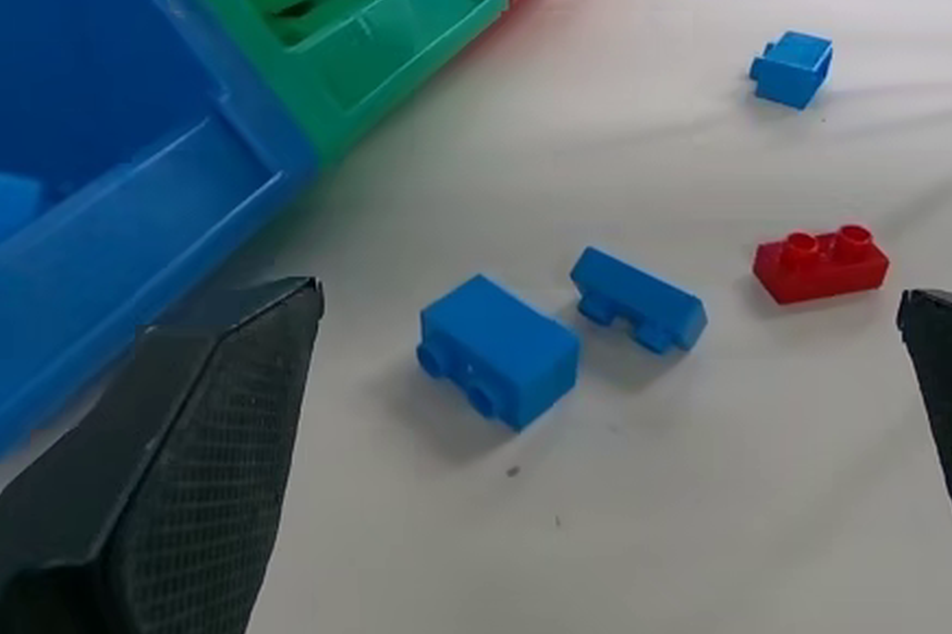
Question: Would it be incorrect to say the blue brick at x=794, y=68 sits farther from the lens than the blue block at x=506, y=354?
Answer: No

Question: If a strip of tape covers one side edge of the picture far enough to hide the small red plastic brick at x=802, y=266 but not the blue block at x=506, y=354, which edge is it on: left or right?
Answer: Right

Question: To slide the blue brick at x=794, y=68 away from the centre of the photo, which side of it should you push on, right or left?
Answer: Left

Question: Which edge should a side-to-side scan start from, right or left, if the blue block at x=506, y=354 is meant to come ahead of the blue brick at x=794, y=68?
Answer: Left

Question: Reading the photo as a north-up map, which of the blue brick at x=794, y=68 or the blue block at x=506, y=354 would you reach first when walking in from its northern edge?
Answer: The blue brick

